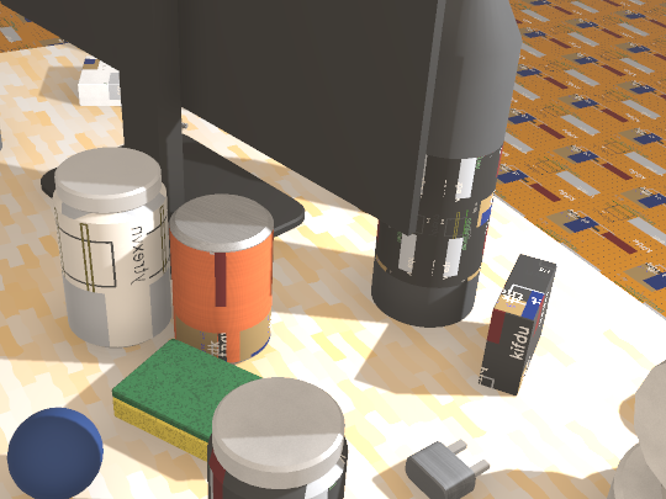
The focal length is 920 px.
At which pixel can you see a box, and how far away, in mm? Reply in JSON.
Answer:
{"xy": [517, 324], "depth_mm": 646}

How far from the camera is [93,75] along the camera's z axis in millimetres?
1039

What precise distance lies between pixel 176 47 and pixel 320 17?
17.9 cm

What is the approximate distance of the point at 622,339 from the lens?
0.743 m

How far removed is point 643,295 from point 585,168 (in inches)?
21.91

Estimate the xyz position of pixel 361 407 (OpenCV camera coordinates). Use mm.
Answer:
(21, 114, 660)

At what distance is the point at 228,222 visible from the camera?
2.132ft

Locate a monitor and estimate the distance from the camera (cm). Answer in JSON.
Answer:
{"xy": [257, 60], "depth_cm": 69.9}

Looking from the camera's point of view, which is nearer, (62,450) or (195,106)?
(62,450)

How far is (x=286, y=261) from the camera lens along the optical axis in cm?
80.6

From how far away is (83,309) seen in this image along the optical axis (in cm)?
67.6

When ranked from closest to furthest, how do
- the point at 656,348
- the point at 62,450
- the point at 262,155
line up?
1. the point at 62,450
2. the point at 656,348
3. the point at 262,155

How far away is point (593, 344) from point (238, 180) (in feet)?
1.222

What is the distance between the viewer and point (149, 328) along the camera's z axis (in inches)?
27.32

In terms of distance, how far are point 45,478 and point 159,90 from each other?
353 millimetres

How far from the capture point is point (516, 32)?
24.82 inches

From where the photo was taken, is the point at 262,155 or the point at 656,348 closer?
the point at 656,348

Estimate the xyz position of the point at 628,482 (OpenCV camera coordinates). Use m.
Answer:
(0.184, 0.145, 0.568)

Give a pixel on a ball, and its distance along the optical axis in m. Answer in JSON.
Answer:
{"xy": [54, 454], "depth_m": 0.543}

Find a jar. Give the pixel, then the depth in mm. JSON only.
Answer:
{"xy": [276, 463], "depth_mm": 418}

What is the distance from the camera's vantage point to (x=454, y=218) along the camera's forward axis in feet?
2.242
